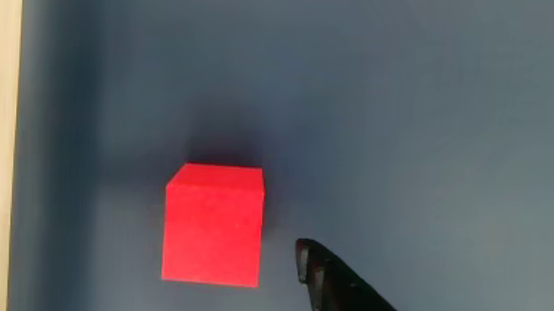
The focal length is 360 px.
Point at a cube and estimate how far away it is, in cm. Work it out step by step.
Pixel: (214, 222)
Endpoints: (165, 220), (261, 227)
Size in the image = √((261 − 165)² + (227 − 220)²) = 96 px
Actual size ≈ 3.2 cm
Depth = focal length × actual size ÷ size in the image = 360 × 3.2 ÷ 96 = 12.0 cm
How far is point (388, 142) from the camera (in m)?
0.15
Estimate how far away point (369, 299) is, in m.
0.09
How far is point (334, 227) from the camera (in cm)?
15.8
